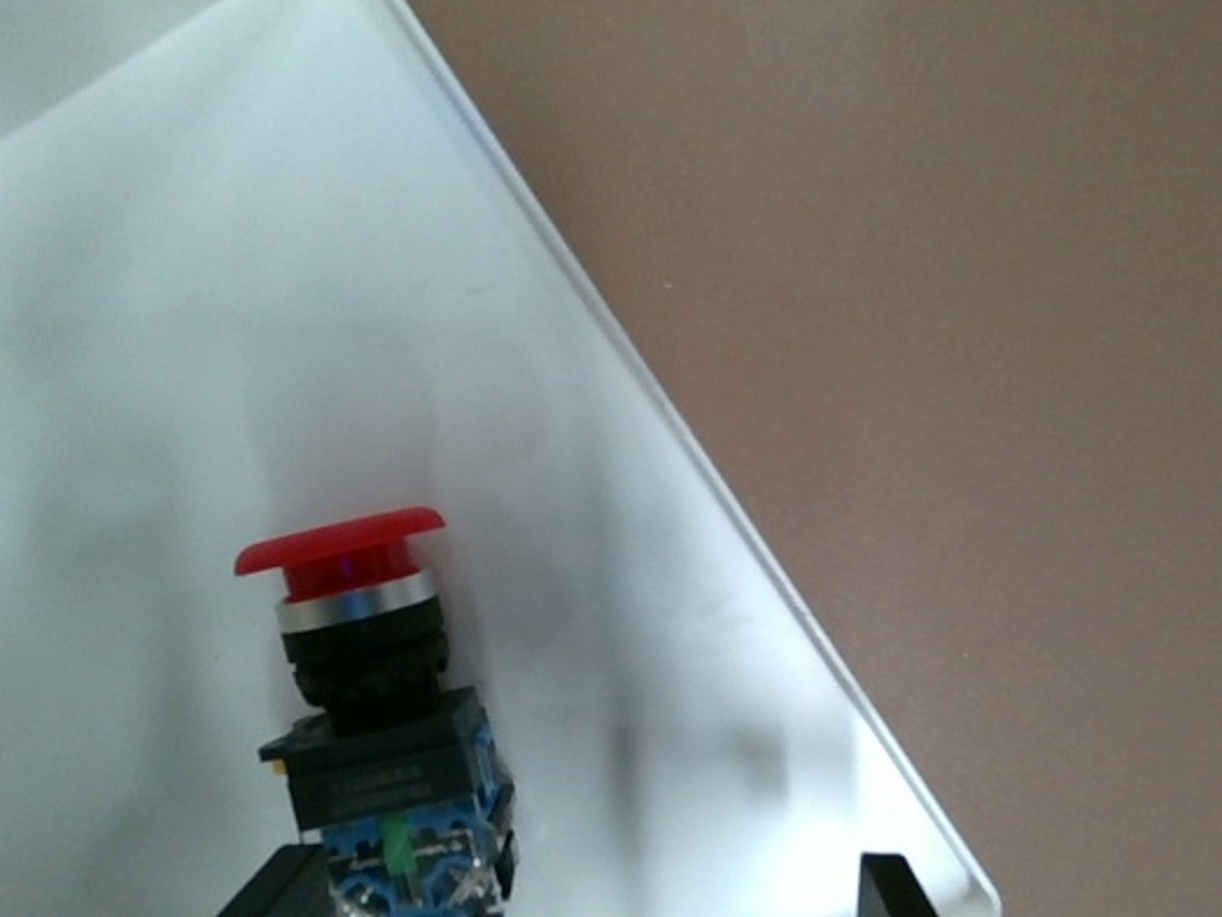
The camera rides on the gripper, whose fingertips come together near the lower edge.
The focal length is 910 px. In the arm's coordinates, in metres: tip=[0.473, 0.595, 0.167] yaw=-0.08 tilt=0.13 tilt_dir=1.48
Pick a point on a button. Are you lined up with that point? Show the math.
Button: at (364, 731)
Going straight down, the gripper lands at: (609, 825)
Error right in the picture: about -0.043 m
Error up in the picture: about 0.027 m
Picture right, in the arm's axes = (cos(yaw), sin(yaw)) = (cos(-0.08), sin(-0.08)) = (0.997, -0.080)
Picture up, in the arm's axes = (-sin(yaw), cos(yaw)) = (0.080, 0.997)
Move = error right * picture right + error up * picture up = -0.043 * (0.997, -0.080) + 0.027 * (0.080, 0.997) = (-0.041, 0.030) m
Goal = tip + move = (0.473, 0.595) + (-0.041, 0.030) = (0.432, 0.625) m
Length of the move = sqrt((-0.041)^2 + 0.030^2) = 0.051 m
Lined up (within 0.02 m)? 0.051 >= 0.02, so no
